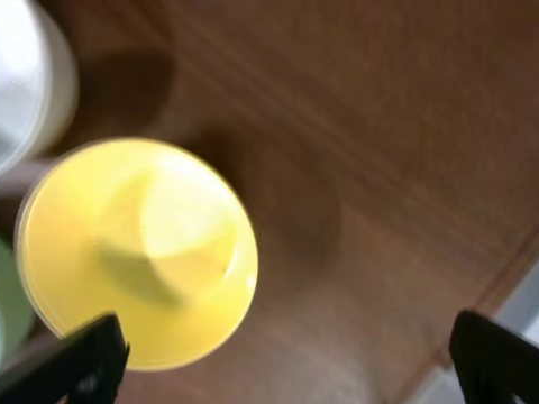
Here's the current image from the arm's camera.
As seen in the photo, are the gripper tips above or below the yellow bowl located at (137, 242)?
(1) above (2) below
2
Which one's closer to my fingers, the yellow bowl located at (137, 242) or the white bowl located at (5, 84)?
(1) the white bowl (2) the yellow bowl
2
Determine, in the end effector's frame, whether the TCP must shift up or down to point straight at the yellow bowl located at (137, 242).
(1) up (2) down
2
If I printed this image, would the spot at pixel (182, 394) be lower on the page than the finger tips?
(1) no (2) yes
2
